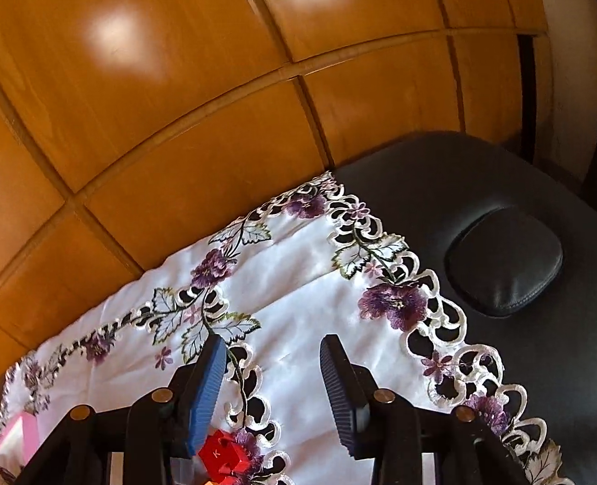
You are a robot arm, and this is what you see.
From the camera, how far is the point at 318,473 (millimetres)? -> 150 millimetres
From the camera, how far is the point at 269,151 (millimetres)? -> 425 millimetres
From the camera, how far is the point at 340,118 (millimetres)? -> 438 millimetres
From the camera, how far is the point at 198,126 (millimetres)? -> 360 millimetres
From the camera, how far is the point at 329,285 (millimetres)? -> 270 millimetres
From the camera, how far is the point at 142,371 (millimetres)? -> 259 millimetres
